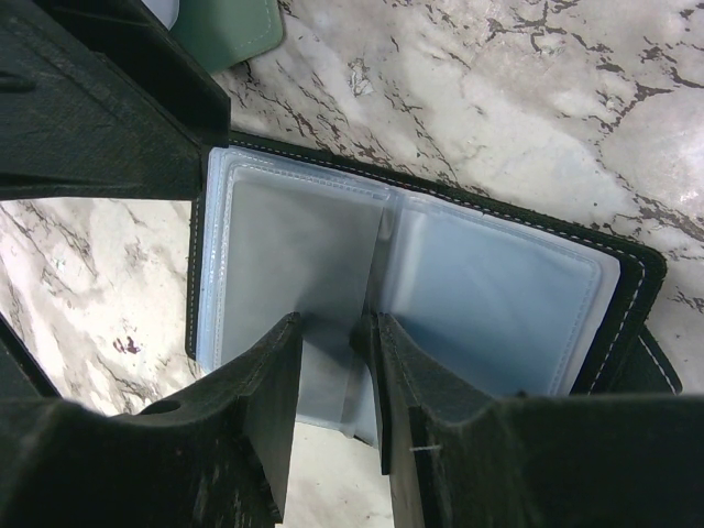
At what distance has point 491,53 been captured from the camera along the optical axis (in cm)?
11.9

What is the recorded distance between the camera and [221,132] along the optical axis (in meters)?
0.129

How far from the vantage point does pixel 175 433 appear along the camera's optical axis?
0.158 feet

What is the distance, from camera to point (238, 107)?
16.2 centimetres

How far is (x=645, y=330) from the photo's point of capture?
11.6cm

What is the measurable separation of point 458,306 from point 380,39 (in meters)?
0.086

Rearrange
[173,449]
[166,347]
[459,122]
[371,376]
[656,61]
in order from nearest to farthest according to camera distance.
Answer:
[173,449]
[656,61]
[459,122]
[371,376]
[166,347]

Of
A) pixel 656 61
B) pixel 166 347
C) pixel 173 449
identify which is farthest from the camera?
pixel 166 347

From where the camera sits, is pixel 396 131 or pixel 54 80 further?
pixel 396 131

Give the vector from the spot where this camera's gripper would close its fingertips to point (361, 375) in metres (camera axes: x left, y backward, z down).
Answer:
(-0.008, -0.005, 0.019)

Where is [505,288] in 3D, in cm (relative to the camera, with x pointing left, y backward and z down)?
(-4.1, -11.9, 0.6)

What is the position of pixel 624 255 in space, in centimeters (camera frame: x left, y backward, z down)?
(-6.3, -10.0, -0.3)

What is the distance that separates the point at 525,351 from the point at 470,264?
0.028m

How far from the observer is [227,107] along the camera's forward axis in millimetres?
126

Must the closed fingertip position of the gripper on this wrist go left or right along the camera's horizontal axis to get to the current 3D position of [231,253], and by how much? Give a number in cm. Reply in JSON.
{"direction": "left", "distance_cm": 3.9}

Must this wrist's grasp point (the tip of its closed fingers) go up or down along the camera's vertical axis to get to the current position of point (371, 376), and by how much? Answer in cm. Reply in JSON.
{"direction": "down", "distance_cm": 1.9}

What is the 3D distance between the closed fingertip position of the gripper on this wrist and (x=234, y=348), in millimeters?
47

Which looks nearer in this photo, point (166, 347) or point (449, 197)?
point (449, 197)

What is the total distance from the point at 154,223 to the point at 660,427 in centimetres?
20.6

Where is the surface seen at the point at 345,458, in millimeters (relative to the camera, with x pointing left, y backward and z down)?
(4, -178, 79)

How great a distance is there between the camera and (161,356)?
0.721ft

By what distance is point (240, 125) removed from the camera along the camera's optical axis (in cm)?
16.3

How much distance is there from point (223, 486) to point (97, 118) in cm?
7.3

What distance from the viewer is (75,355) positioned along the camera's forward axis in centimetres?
25.9

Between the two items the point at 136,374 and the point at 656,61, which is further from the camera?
the point at 136,374

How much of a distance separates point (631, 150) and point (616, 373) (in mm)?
57

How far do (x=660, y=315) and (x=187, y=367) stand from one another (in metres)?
0.195
